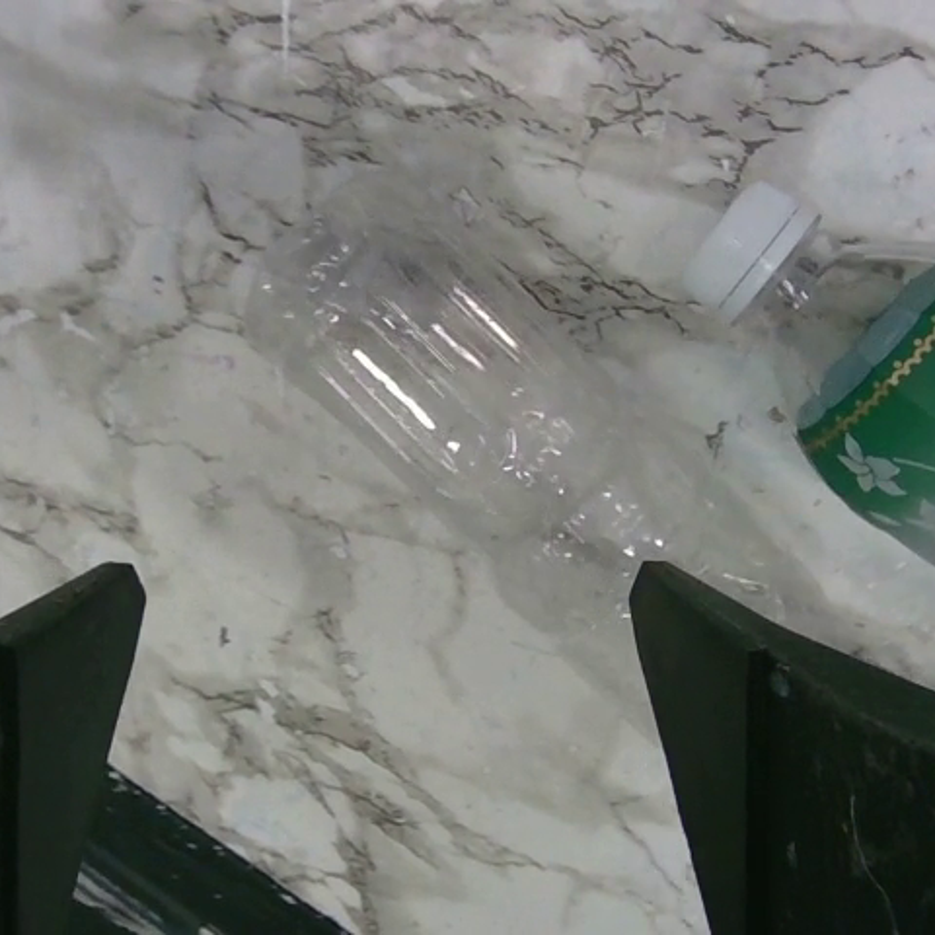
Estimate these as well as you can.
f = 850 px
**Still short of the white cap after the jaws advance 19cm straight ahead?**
no

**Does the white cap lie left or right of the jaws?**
right

